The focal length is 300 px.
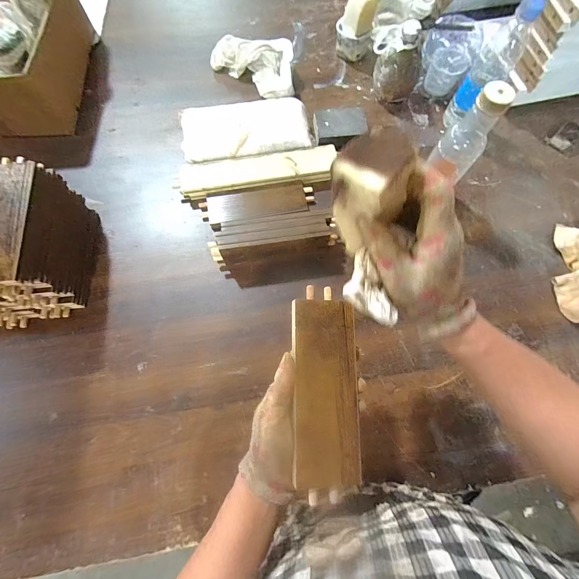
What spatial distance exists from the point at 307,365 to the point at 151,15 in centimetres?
87.6

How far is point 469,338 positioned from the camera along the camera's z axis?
25.9 cm

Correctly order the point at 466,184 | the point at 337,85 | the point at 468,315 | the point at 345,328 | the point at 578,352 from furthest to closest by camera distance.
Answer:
the point at 337,85 > the point at 466,184 > the point at 578,352 > the point at 345,328 > the point at 468,315

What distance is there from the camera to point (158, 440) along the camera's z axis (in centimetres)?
43.7

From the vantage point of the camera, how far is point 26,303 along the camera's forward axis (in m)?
0.431

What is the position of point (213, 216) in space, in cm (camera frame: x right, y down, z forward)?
(-13.4, -12.7, 52.8)

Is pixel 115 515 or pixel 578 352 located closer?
pixel 115 515

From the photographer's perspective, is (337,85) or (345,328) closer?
(345,328)

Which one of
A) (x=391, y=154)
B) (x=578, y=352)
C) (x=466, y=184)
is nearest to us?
(x=391, y=154)

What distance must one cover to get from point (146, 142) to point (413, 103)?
549 mm

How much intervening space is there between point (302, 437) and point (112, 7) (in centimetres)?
98.1

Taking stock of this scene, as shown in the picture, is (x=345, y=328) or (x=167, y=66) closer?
(x=345, y=328)

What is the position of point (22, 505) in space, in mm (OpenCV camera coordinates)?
(-363, 294, 411)

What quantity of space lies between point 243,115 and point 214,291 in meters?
0.330

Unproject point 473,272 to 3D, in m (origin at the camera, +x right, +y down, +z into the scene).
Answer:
(0.319, -0.030, 0.525)

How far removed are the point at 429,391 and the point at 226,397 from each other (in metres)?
0.310

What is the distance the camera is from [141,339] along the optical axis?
1.579 ft

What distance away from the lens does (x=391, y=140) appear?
215 mm

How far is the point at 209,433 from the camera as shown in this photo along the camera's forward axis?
44.5 centimetres

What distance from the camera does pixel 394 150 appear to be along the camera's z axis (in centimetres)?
21.0

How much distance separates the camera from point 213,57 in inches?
24.93

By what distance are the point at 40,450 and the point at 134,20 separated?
883 millimetres

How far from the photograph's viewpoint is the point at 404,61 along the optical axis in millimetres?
555
